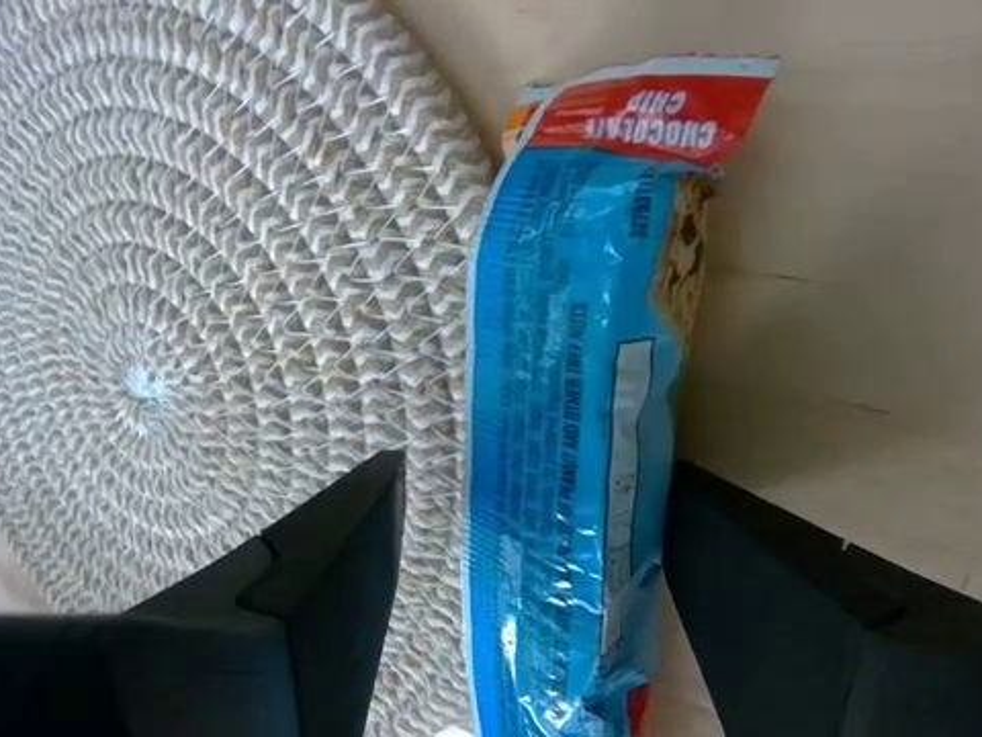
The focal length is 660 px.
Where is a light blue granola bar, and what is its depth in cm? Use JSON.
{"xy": [582, 410], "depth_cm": 8.2}
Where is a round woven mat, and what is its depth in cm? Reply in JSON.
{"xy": [154, 308], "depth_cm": 15.2}
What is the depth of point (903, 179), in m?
0.086
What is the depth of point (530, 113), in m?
0.094
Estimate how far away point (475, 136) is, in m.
0.110
